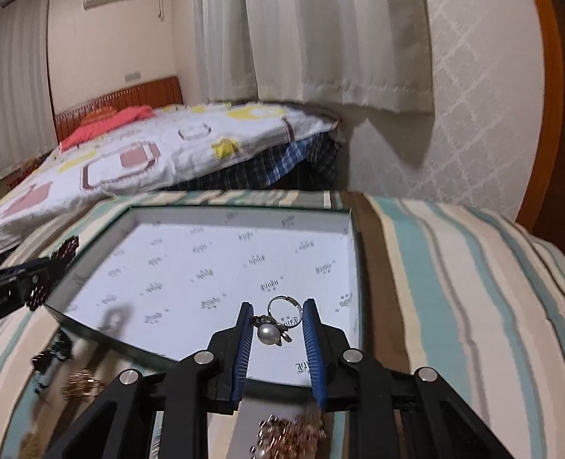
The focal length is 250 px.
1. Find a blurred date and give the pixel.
No blurred date visible.
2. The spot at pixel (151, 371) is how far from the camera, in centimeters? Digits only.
15.9
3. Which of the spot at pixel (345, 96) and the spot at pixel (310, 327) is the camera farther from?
spot at pixel (345, 96)
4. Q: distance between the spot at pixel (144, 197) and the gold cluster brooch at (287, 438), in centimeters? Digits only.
51.3
